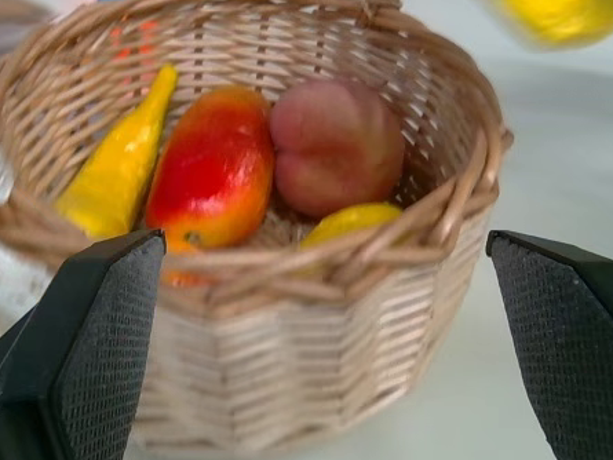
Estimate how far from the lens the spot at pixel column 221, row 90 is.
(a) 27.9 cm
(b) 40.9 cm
(a) 27.9 cm
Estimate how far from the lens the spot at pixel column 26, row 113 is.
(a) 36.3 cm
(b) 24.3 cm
(b) 24.3 cm
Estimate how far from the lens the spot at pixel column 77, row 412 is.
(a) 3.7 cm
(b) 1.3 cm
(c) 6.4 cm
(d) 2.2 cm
(c) 6.4 cm
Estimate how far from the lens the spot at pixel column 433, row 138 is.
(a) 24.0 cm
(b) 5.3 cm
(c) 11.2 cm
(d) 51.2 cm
(a) 24.0 cm
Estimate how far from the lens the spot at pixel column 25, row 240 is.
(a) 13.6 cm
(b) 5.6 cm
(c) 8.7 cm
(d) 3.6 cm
(a) 13.6 cm
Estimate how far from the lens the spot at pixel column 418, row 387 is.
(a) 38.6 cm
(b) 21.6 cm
(b) 21.6 cm
